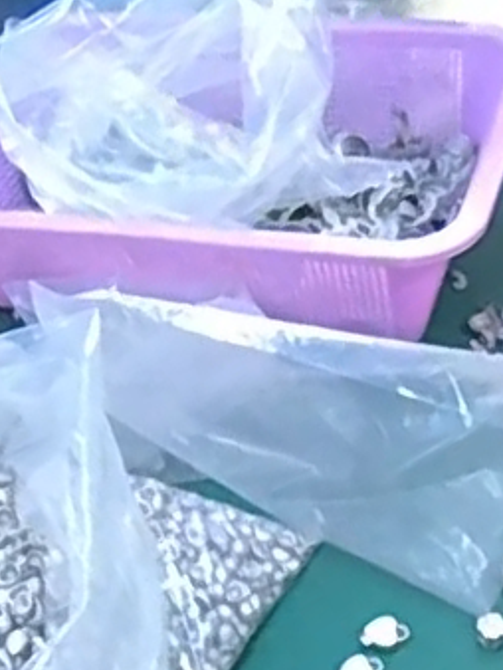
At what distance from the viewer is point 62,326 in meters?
0.40

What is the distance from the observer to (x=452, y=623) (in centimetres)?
41.5

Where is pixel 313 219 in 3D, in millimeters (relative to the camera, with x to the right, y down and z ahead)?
(33, -61, 603)

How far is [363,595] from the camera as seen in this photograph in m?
0.43

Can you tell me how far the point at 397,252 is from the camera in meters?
0.49

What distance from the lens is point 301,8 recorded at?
1.780 ft

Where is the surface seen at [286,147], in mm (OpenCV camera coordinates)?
(17, -86, 532)

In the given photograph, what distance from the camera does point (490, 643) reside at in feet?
1.33

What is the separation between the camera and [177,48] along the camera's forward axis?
57.2 centimetres

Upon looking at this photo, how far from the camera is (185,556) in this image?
421 mm

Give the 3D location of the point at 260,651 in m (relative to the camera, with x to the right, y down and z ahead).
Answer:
(0.003, 0.121, 0.420)

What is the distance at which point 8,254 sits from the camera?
0.57m
